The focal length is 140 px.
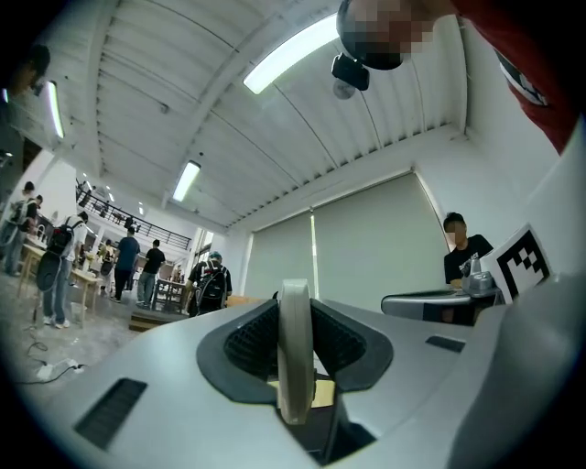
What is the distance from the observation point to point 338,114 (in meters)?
1.416

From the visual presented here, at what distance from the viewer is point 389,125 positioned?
143.9cm

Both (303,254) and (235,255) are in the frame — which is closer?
(303,254)

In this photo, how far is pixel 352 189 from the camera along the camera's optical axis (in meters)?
2.198

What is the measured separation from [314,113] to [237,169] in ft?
5.102

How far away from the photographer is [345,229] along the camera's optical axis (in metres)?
2.209

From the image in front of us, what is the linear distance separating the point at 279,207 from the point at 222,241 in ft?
8.635

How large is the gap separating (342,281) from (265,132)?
2.468 metres

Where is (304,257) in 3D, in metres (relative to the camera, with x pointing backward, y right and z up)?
(-2.511, 0.226, -0.489)

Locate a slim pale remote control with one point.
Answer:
(295, 353)

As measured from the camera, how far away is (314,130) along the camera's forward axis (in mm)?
1658

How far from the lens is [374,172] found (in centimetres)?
192.7

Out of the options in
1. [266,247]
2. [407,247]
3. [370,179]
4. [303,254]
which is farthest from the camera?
[266,247]

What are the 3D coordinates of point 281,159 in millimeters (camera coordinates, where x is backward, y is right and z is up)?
(-2123, -175, 1182)

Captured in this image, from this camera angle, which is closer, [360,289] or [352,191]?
[360,289]

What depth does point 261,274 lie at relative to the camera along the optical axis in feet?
9.839

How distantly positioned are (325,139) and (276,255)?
7.700 feet

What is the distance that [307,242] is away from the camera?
2.588 metres
